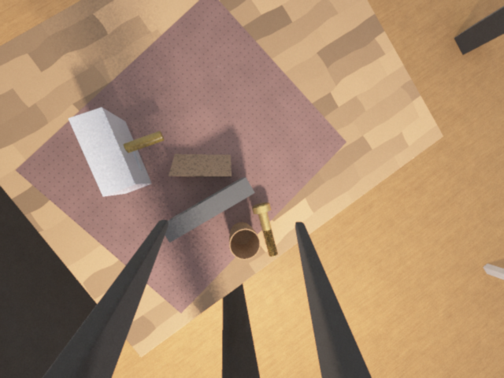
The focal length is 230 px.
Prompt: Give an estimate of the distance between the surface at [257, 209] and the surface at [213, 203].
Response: 10.2 cm

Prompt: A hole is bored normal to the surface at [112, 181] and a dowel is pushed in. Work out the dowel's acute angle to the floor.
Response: 90°

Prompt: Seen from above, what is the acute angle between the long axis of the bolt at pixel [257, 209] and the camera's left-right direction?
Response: 75°

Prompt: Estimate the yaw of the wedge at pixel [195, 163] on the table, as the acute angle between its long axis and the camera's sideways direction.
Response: 0°

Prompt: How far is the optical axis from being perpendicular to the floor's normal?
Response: 83°

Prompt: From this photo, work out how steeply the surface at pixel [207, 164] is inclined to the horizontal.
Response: 50°

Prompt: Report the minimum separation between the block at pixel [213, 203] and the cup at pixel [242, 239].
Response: 4.3 cm

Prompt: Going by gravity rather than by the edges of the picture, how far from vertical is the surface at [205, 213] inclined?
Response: 90°

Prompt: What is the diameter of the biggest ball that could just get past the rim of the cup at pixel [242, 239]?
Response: 5.2 cm

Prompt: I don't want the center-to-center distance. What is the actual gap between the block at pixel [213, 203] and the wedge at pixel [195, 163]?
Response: 1.3 cm

